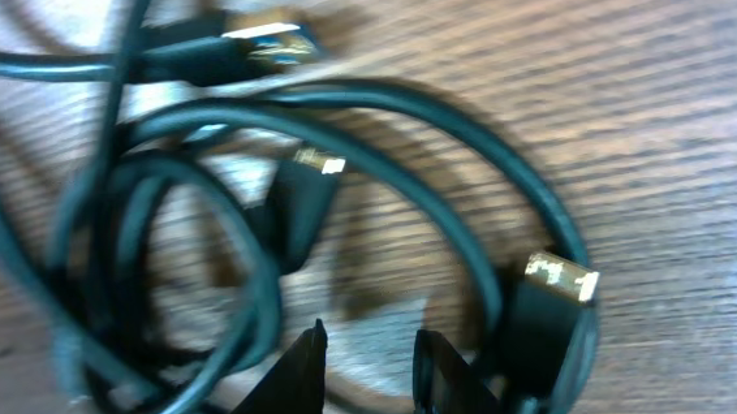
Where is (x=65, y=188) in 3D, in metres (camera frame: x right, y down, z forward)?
(-0.079, -0.005, 0.111)

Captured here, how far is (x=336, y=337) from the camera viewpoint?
106 millimetres

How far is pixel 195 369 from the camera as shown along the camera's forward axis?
0.385 ft

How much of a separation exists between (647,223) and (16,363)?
0.606 ft

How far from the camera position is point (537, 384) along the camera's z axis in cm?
8.5

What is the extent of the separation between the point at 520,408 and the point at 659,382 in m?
0.031

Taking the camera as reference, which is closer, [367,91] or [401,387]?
[367,91]

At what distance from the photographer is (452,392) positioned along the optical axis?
6.5 cm

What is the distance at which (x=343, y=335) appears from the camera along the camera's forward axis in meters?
0.105

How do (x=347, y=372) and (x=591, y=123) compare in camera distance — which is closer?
(x=591, y=123)

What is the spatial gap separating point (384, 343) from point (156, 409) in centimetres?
6.1

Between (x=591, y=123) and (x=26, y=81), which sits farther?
(x=26, y=81)

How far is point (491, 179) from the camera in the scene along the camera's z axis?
0.278 ft

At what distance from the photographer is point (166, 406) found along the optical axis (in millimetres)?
107

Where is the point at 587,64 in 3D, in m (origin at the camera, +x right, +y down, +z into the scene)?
(0.039, -0.026, 0.074)

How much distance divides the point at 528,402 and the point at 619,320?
1.01 inches

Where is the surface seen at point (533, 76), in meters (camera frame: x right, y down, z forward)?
(0.031, -0.024, 0.077)

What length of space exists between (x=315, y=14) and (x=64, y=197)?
0.078m

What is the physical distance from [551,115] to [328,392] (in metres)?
0.087

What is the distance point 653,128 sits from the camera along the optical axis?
7.5cm

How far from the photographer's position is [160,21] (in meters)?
0.090
